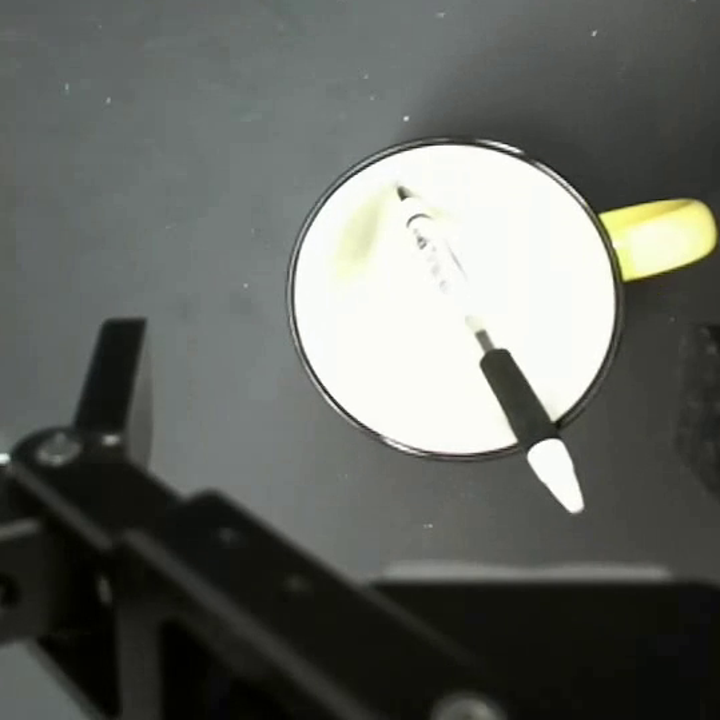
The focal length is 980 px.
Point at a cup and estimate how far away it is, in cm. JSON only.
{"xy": [553, 254], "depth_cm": 28.1}
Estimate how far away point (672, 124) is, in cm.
34.7
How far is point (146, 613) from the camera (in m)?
0.092
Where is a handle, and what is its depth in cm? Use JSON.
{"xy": [660, 230], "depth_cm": 28.1}
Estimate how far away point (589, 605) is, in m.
0.093
